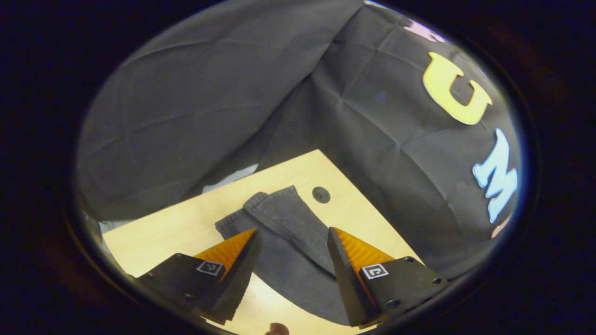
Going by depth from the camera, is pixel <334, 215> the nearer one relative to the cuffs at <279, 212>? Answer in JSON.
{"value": false}
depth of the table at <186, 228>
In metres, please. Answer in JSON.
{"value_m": 0.254}
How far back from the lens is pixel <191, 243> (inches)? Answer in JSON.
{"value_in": 9.3}
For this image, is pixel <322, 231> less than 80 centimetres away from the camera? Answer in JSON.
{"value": true}
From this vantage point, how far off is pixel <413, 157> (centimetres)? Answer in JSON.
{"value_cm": 50.7}
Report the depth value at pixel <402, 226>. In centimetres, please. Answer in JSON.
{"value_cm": 58.7}
